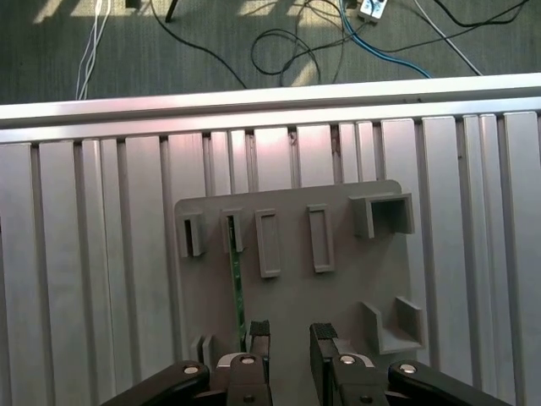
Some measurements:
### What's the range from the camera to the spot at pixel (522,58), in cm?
around 118.6 centimetres

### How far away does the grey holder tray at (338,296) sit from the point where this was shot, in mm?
around 302 millimetres

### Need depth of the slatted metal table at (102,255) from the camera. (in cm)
around 30.6 centimetres

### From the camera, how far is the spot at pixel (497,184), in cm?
around 31.4 centimetres

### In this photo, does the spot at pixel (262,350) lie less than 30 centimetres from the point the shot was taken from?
yes

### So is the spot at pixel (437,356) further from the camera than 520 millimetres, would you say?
no

